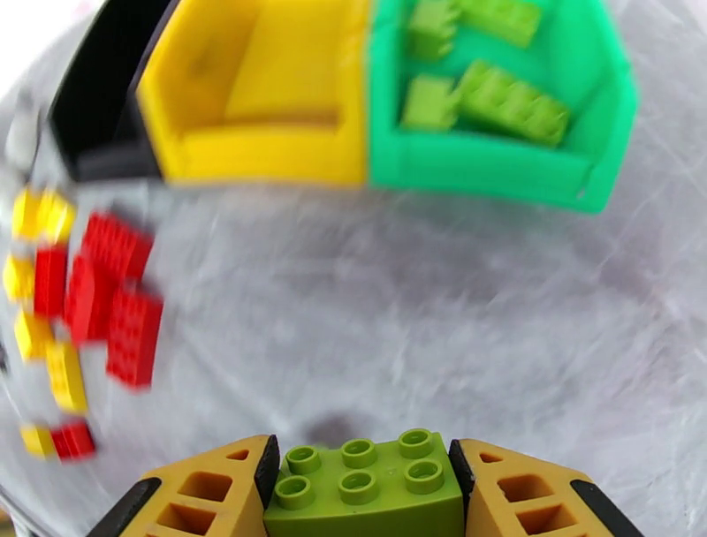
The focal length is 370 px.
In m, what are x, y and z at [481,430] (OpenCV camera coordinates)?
(0.065, 0.087, 0.182)

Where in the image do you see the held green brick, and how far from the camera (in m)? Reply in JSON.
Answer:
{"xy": [361, 487], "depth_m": 0.073}

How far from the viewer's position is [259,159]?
17.8cm

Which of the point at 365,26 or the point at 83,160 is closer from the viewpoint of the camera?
the point at 365,26

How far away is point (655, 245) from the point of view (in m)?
0.173

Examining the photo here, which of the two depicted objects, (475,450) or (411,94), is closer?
(475,450)

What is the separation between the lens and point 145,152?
0.184 m

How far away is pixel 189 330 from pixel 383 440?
13.6 cm

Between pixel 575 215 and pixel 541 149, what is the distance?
0.195 feet

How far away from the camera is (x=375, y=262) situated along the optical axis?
0.201m

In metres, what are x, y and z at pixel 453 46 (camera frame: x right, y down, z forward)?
(0.059, -0.146, 0.203)

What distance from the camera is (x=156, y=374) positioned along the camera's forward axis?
0.218 meters

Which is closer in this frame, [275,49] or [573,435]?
[573,435]

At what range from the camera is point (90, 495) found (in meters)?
0.224

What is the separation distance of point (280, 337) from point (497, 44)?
0.231 meters

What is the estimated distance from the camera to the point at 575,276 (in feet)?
0.595

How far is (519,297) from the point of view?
18.6 cm

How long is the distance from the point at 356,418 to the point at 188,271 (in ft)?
0.450

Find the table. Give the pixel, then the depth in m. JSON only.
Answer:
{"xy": [494, 292], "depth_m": 0.189}
